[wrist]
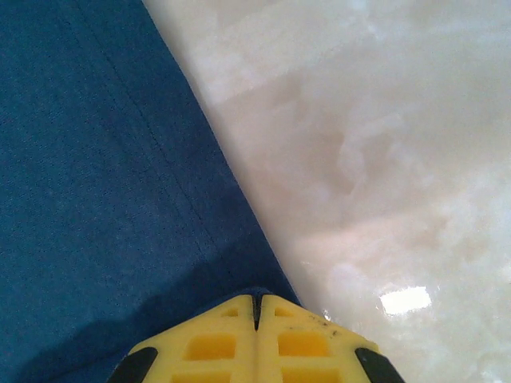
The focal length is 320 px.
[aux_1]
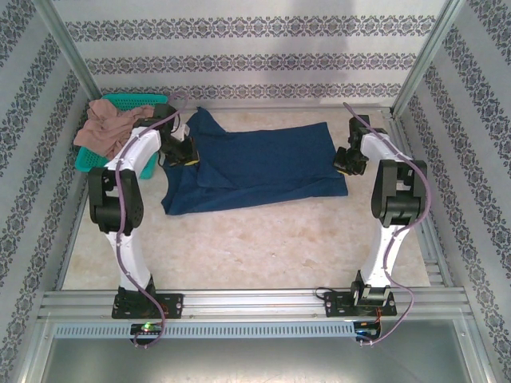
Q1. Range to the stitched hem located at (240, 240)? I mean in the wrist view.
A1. 0.110 meters.

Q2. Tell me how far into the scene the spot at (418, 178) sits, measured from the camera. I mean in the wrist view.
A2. 0.100 meters.

